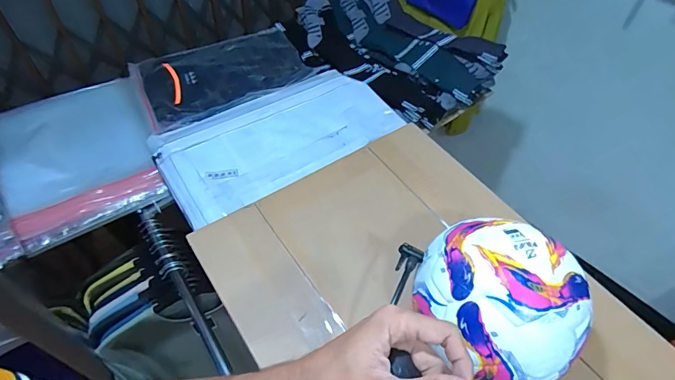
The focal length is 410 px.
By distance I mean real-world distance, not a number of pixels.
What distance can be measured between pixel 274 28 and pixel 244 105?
14.55 inches

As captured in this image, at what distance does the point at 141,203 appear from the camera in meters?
0.845

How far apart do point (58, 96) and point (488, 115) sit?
1591 mm

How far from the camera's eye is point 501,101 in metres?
1.757

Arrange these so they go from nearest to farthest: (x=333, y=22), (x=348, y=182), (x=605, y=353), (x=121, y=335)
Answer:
(x=605, y=353) → (x=348, y=182) → (x=121, y=335) → (x=333, y=22)

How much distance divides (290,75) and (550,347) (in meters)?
0.768

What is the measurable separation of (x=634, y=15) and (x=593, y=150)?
0.517 meters

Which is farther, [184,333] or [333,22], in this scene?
[333,22]

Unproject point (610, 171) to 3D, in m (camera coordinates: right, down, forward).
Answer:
(1.093, -0.073, 1.639)

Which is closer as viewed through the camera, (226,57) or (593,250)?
(226,57)

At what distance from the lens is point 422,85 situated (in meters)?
1.111

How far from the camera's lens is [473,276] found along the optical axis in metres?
0.457

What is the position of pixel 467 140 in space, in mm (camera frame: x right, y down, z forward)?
(608, -233, 1913)

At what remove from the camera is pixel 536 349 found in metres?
0.432

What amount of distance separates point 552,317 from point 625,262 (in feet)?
5.081

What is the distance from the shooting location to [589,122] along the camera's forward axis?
1630 mm

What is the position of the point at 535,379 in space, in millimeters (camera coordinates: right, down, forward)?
(217, 207, 450)

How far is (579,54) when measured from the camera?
5.011 ft

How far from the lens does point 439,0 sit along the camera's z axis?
1487mm

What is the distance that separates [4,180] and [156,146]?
334 millimetres

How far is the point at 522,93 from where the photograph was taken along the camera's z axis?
5.631 ft

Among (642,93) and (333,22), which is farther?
(642,93)

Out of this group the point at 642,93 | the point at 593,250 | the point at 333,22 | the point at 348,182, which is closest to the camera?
the point at 348,182
